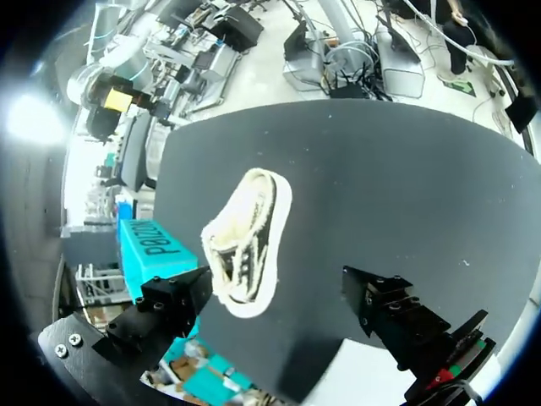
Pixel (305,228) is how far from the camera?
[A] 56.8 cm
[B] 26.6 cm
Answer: B
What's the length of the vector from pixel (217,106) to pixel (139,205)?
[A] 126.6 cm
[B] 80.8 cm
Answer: A
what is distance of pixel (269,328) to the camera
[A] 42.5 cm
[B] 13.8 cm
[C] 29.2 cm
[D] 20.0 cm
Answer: C
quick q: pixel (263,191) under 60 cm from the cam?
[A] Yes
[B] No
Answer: A
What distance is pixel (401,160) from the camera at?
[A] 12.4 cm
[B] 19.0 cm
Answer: B
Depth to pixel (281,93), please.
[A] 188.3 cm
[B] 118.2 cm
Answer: B
